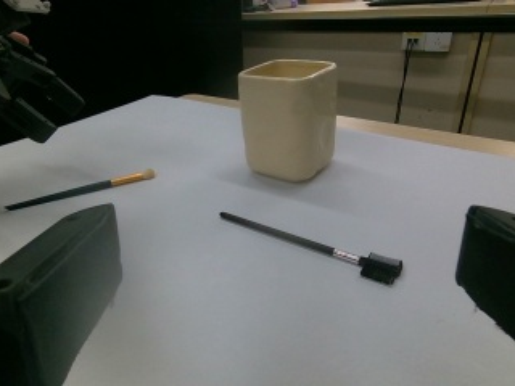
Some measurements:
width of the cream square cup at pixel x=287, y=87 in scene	9.8 cm
